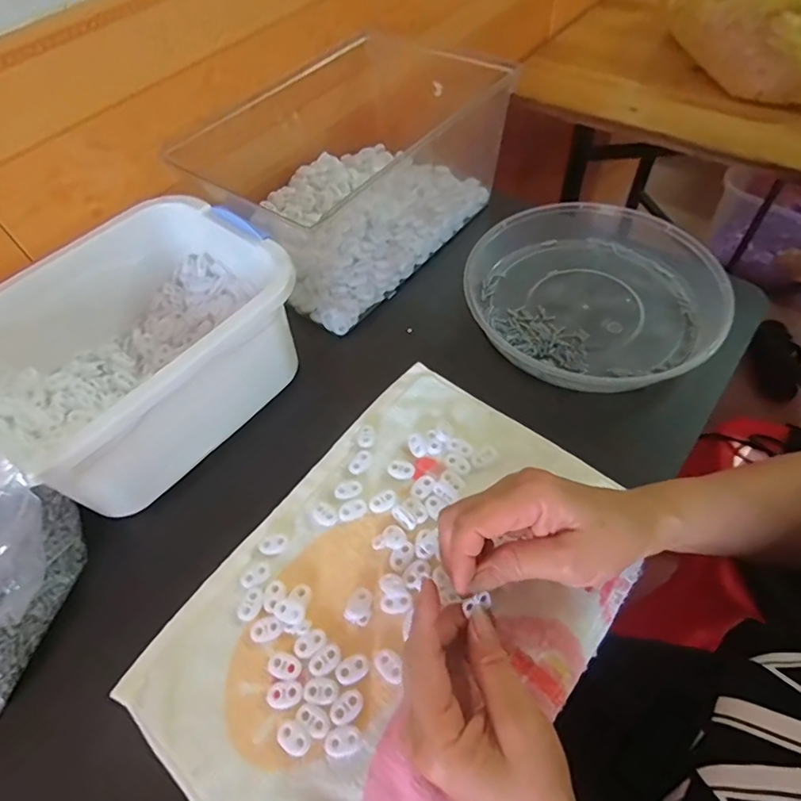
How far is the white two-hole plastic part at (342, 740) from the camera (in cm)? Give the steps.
Edges: (324, 742), (361, 741)
True span ≈ 2.2 cm
Apparent span = √((361 − 324)² + (742 − 741)²) = 37 px
Focal length ≈ 500 px
Distance = focal length × true span / apparent span = 500 × 2.2 / 37 = 29.7 cm
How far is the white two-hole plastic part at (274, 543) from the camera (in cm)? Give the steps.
Edges: (258, 545), (286, 545)
True span ≈ 2.1 cm
Apparent span = 286 − 258 = 28 px
Distance = focal length × true span / apparent span = 500 × 2.1 / 28 = 37.5 cm
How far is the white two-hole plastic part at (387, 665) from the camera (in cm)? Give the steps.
Edges: (387, 649), (387, 682)
True span ≈ 2.2 cm
Apparent span = 682 − 649 = 33 px
Distance = focal length × true span / apparent span = 500 × 2.2 / 33 = 33.3 cm
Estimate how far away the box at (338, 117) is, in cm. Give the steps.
Edges: (290, 257), (512, 67)
True span ≈ 31.3 cm
Apparent span = √((512 − 290)² + (257 − 67)²) = 292 px
Distance = focal length × true span / apparent span = 500 × 31.3 / 292 = 53.6 cm
